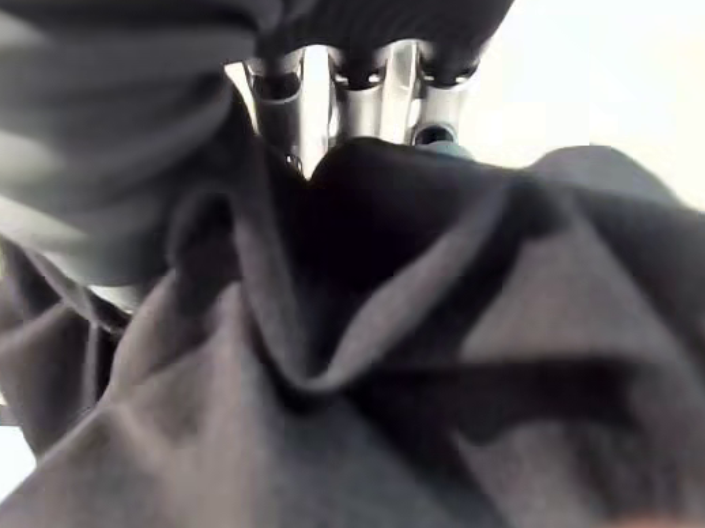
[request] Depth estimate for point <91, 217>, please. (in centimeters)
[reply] Approximately 8.5 centimeters.
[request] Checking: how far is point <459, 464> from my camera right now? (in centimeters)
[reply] I'd say 6.4 centimeters.
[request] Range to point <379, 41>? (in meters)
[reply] Roughly 0.077 meters.
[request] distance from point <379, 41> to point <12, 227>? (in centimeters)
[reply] It comes to 8.0 centimeters.
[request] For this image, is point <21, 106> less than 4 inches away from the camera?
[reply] yes
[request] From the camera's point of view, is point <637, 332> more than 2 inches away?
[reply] yes
